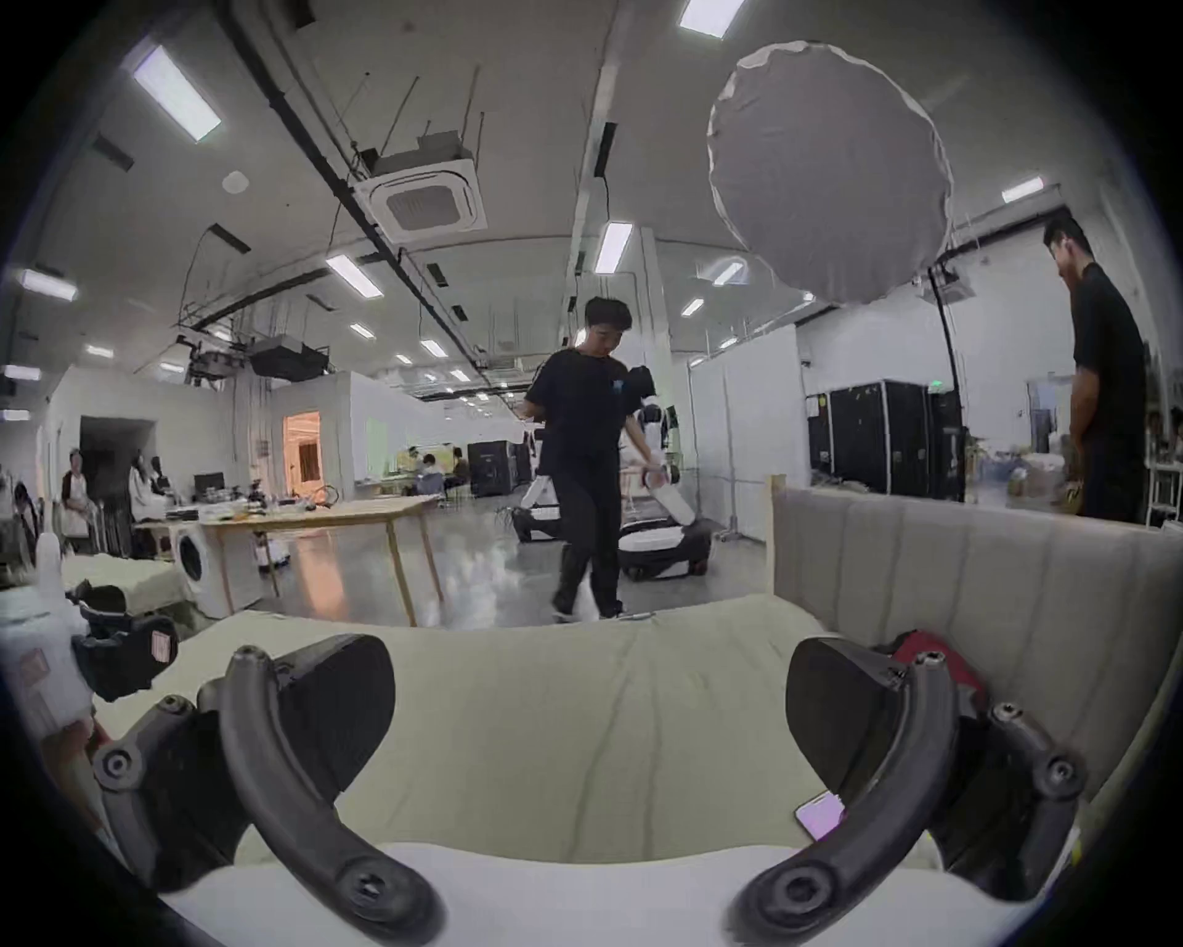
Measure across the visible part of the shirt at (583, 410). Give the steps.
Physical size ≈ 53.5 cm
Edge pixels: (572, 349), (593, 459)
Size in pixels = √((593 − 572)² + (459 − 349)²) = 112 px
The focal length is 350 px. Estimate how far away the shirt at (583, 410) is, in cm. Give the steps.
Distance from the camera = focal length × physical size / size in pixels = 350 × 53.5 / 112 = 167.2 cm
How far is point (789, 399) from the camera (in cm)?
228.1
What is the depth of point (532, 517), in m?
3.661
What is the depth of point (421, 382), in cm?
811.6
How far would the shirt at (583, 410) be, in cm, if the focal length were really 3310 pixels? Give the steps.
Distance from the camera = focal length × physical size / size in pixels = 3310 × 53.5 / 112 = 1581.1 cm
